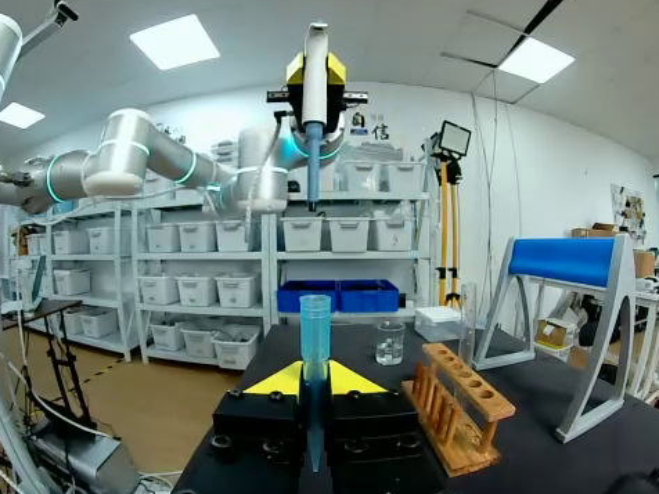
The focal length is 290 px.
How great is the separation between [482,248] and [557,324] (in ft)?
3.53

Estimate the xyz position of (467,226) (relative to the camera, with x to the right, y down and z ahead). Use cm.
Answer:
(132.0, -20.8, 258.0)

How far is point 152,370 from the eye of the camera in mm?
1925

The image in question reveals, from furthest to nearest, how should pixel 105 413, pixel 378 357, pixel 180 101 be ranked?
pixel 180 101 > pixel 105 413 > pixel 378 357

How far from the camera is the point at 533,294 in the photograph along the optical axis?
8.565 ft

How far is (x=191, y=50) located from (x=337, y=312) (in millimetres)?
2368

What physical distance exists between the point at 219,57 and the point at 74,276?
8.348 feet

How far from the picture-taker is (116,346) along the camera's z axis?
202.7cm

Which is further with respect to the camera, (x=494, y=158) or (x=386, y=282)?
(x=494, y=158)

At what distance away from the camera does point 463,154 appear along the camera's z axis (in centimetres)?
186.7

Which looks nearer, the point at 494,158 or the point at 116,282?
the point at 116,282

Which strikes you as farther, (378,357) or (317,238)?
(317,238)

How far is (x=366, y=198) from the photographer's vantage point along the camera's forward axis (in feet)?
6.65

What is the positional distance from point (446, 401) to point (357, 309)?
1.69 metres

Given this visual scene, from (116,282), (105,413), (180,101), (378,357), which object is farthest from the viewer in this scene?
(180,101)

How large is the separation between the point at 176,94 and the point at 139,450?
314.3 cm

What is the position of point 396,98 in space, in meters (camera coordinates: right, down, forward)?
(0.672, -1.467, 2.580)

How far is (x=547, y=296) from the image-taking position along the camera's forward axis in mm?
2598

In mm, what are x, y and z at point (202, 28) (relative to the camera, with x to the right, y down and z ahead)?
(-895, -1612, 1536)

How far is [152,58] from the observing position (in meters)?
1.74

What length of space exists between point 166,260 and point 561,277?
9.349 feet

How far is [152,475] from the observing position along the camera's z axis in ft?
2.65

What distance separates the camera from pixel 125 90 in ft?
7.02
